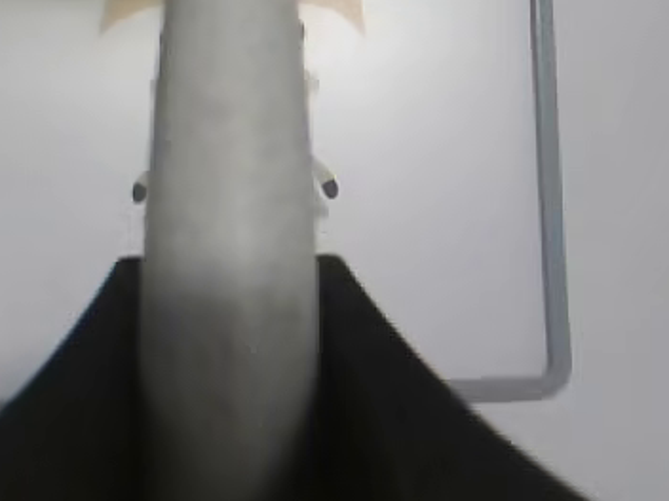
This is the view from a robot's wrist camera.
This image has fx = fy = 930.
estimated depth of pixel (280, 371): 9.6 cm
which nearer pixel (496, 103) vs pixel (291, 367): Pixel (291, 367)
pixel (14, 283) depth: 29.9 cm
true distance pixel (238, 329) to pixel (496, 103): 23.8 cm
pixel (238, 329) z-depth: 9.5 cm
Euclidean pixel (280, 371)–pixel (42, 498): 3.0 cm
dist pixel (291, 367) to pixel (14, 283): 22.6 cm
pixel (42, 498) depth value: 7.1 cm
